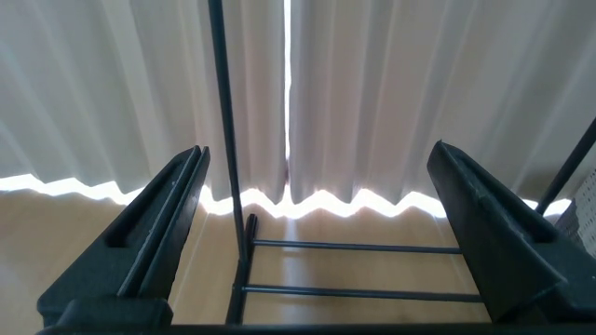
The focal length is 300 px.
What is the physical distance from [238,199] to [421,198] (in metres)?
0.691

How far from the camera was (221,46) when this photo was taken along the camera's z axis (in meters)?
0.498

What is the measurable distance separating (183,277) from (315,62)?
2.304 ft

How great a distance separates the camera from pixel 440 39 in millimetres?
740

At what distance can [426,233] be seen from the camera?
99.9cm

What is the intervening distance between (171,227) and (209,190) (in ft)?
3.244

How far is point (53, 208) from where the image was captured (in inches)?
41.96

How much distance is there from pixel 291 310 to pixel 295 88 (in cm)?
59.8

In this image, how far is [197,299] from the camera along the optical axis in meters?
0.803

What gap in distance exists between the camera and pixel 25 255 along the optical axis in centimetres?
91.5

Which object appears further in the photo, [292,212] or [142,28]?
[292,212]

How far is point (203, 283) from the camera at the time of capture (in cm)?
83.9

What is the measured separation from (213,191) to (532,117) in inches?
40.40

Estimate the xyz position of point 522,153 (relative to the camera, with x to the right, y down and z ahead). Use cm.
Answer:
(72.0, -3.8, 93.2)

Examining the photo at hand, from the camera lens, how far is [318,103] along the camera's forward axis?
2.898 ft

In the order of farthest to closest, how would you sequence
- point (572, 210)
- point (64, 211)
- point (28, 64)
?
point (64, 211), point (28, 64), point (572, 210)

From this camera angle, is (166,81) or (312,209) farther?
(312,209)

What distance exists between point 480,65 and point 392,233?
560 mm

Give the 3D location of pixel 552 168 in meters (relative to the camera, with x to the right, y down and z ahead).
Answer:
(0.841, 0.013, 0.960)

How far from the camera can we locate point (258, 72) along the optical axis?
0.835 meters

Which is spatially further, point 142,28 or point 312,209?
point 312,209

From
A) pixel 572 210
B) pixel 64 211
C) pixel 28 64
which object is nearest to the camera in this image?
pixel 572 210

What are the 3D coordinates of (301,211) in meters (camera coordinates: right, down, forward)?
(0.026, 0.164, 1.070)
